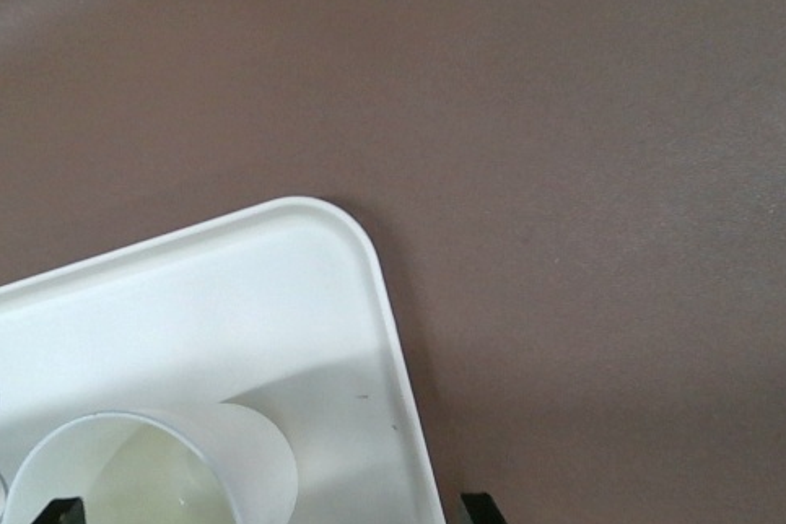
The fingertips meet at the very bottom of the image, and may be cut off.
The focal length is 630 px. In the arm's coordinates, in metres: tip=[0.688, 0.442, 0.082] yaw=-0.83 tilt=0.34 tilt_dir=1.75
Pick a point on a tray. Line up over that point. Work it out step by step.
Tray: pixel (256, 306)
Going straight down, the gripper lands at: (343, 445)
Gap right in the picture ≈ -0.034 m
Gap up in the picture ≈ 0.054 m
Picture right, in the arm's axes = (cos(yaw), sin(yaw)) = (cos(-0.83), sin(-0.83)) = (0.675, -0.738)
Picture up, in the arm's axes = (-sin(yaw), cos(yaw)) = (0.738, 0.675)
Move = gap right * picture right + gap up * picture up = -0.034 * (0.675, -0.738) + 0.054 * (0.738, 0.675) = (0.017, 0.062) m
New position = tip + move = (0.688, 0.442) + (0.017, 0.062) = (0.705, 0.504) m
Length of the move = sqrt(0.017^2 + 0.062^2) = 0.064 m
Already lined up (within 0.02 m)? 0.064 >= 0.02, so no
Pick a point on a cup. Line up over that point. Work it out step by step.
Cup: pixel (187, 489)
Going straight down, the gripper lands at: (343, 445)
Gap right in the picture ≈ -0.061 m
Gap up in the picture ≈ -0.018 m
Picture right, in the arm's axes = (cos(yaw), sin(yaw)) = (cos(-0.83), sin(-0.83)) = (0.675, -0.738)
Picture up, in the arm's axes = (-sin(yaw), cos(yaw)) = (0.738, 0.675)
Move = gap right * picture right + gap up * picture up = -0.061 * (0.675, -0.738) + (-0.018) * (0.738, 0.675) = (-0.054, 0.033) m
New position = tip + move = (0.688, 0.442) + (-0.054, 0.033) = (0.634, 0.475) m
Length of the move = sqrt((-0.054)^2 + 0.033^2) = 0.063 m
Already lined up (within 0.02 m)? 0.063 >= 0.02, so no
